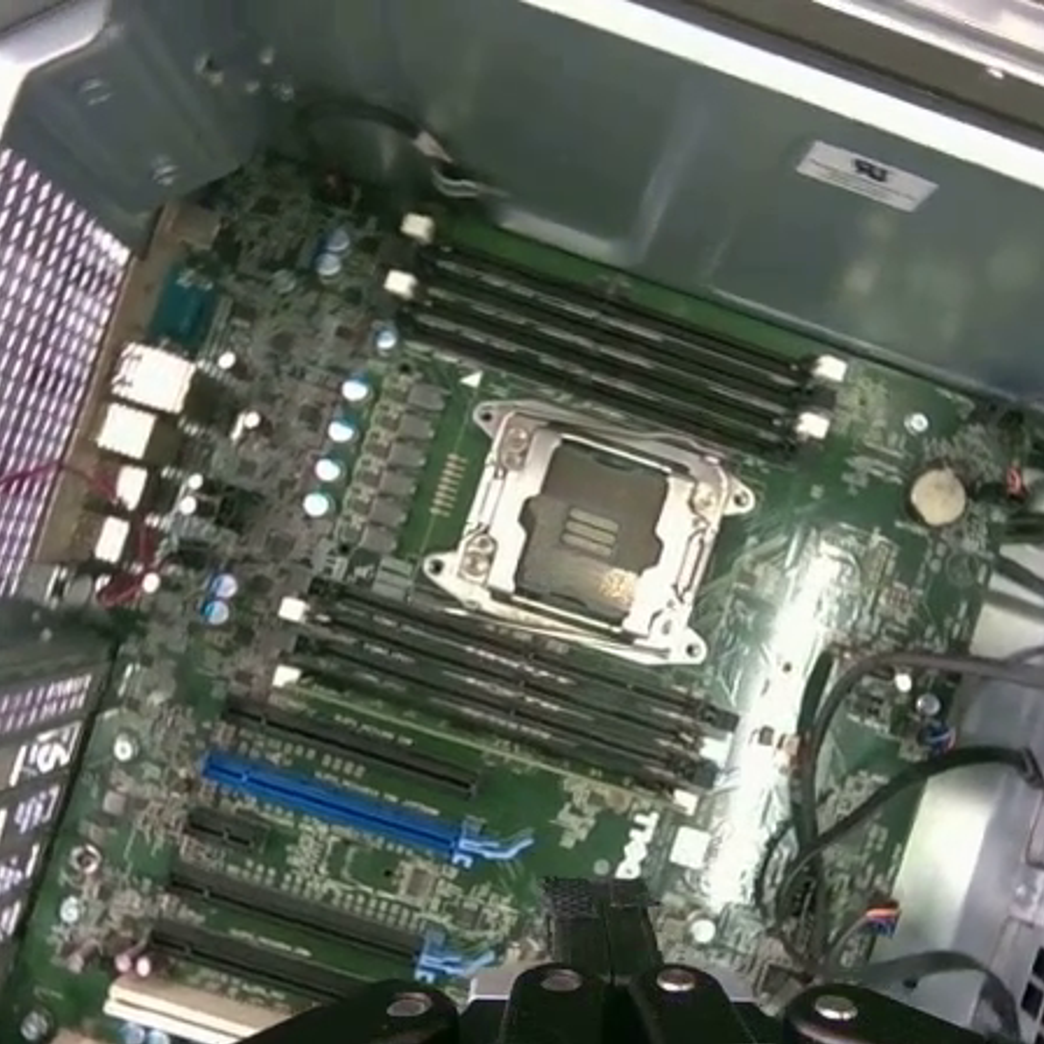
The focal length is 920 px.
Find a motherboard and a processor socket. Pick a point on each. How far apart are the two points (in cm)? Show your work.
Motherboard: pixel (485, 565), depth ≈ 31.8 cm
Processor socket: pixel (593, 525), depth ≈ 32.4 cm
Gap in the image plane ≈ 4.0 cm
Depth gap = 32.4 − 31.8 = 0.6 cm
Distance = √(gap in the image plane² + depth gap²) = √(4.0² + 0.6²) = 4.0 cm
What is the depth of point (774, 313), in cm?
32.1
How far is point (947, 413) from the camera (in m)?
0.333
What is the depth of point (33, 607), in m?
0.293
